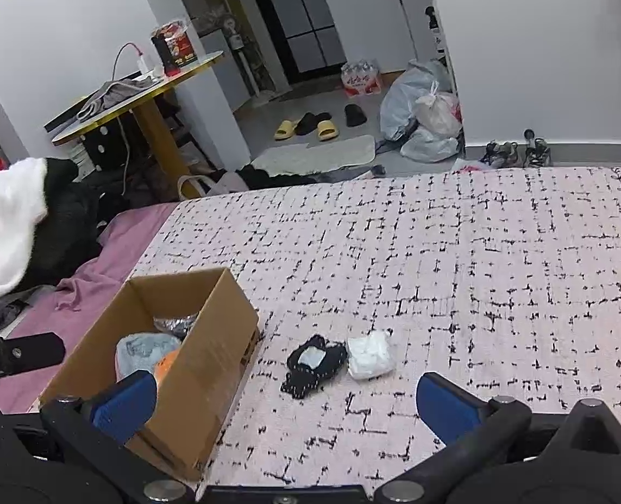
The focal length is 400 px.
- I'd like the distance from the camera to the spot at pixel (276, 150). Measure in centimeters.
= 217.2
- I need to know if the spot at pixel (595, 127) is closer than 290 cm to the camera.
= yes
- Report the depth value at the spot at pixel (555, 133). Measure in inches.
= 50.6
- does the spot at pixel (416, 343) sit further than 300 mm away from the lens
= yes
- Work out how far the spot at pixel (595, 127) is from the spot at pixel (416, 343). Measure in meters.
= 1.388
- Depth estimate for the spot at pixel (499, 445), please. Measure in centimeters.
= 6.9
